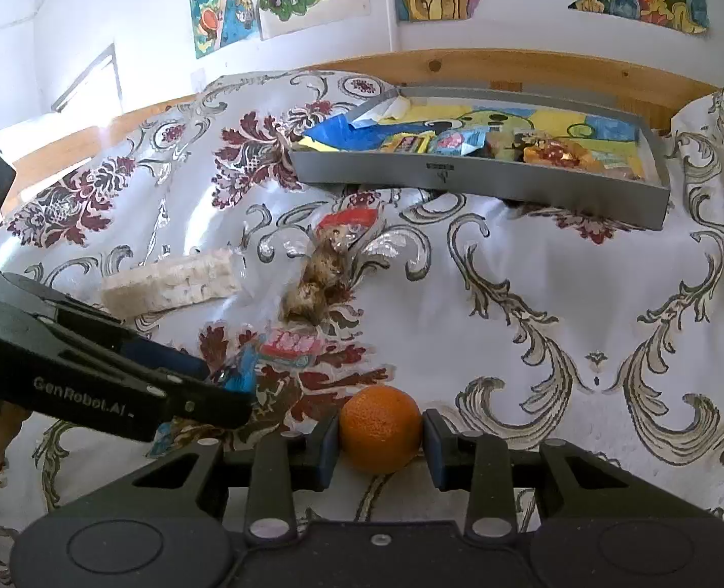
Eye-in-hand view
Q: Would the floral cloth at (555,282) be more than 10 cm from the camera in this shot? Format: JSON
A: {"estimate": true}
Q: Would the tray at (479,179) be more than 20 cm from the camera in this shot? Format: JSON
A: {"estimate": true}
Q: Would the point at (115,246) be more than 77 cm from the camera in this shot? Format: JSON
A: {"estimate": false}
